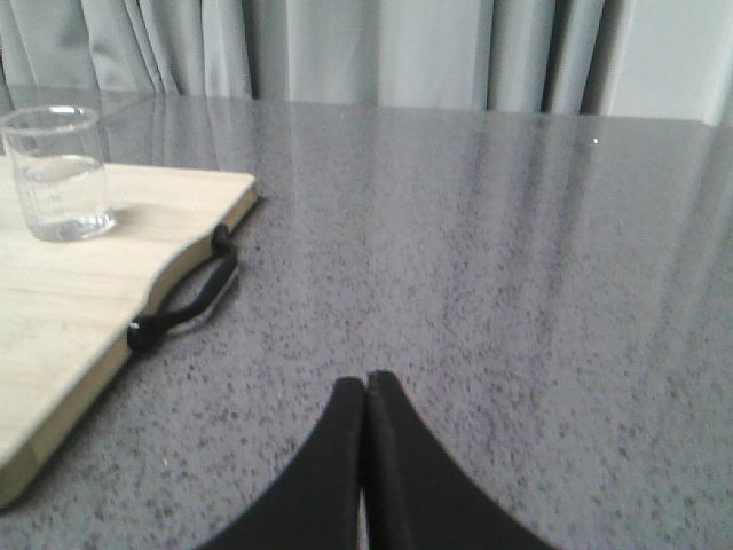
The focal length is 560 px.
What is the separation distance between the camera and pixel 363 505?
4.18 inches

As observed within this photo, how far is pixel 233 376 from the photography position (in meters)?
0.234

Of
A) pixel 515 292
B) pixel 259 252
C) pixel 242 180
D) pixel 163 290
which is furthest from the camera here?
pixel 242 180

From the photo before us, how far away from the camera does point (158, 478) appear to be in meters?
0.187

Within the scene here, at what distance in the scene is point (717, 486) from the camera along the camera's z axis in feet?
0.630

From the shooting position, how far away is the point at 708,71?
0.659 m

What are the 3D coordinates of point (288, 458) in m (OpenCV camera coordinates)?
(-0.029, 0.068, 0.196)

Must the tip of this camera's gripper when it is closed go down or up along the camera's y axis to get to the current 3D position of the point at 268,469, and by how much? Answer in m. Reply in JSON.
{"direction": "down", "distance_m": 0.038}

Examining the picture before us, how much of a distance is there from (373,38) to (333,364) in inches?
21.61

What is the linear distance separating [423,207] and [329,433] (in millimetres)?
333

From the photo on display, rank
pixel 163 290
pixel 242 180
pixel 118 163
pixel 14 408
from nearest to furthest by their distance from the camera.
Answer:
pixel 14 408 → pixel 163 290 → pixel 242 180 → pixel 118 163

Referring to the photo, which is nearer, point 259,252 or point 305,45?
point 259,252

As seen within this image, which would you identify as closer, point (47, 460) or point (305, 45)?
point (47, 460)

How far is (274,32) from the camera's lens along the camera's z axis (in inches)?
27.18

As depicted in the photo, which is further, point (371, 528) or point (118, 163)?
point (118, 163)

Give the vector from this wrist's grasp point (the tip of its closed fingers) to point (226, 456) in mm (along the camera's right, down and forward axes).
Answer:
(-51, 36, 79)

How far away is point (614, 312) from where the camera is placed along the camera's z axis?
11.44 inches

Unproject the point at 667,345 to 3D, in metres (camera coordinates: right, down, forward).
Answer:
(0.139, 0.039, 0.266)

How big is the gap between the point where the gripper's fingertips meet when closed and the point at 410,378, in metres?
0.122

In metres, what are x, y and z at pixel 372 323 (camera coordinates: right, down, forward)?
(0.001, 0.030, 0.273)

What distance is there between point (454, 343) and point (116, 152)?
14.95 inches

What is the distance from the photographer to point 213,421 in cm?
21.1

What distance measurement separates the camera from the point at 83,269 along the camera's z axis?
0.906 ft

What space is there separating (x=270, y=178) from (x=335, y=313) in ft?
0.691

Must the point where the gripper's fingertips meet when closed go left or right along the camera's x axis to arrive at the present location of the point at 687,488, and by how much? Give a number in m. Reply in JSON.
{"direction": "right", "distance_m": 0.106}

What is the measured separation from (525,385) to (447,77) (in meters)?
0.531

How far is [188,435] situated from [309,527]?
154mm
